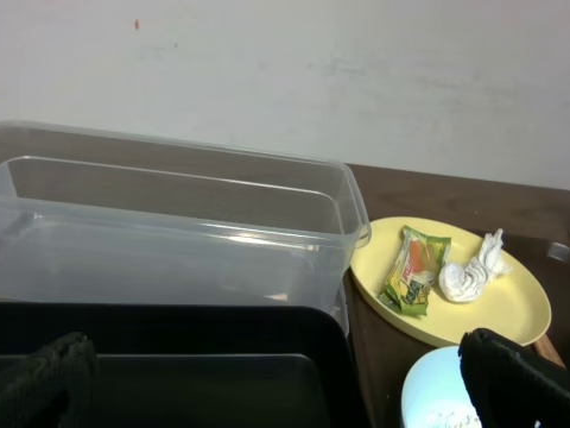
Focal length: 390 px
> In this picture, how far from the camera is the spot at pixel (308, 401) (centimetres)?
It's about 26.1 centimetres away.
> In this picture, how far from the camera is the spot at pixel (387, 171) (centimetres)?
It's about 61.3 centimetres away.
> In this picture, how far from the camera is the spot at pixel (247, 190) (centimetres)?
It's about 37.7 centimetres away.
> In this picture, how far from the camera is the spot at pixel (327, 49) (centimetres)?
It's about 53.5 centimetres away.
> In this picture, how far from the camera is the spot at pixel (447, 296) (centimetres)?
It's about 35.4 centimetres away.
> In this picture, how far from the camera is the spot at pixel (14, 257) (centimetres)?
It's about 27.3 centimetres away.
